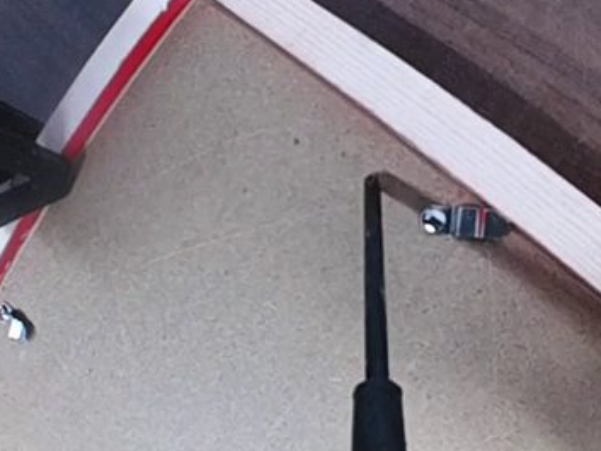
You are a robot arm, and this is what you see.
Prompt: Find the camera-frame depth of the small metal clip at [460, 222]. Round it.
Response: 6 inches.

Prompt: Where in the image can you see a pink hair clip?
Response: Pink hair clip not visible.

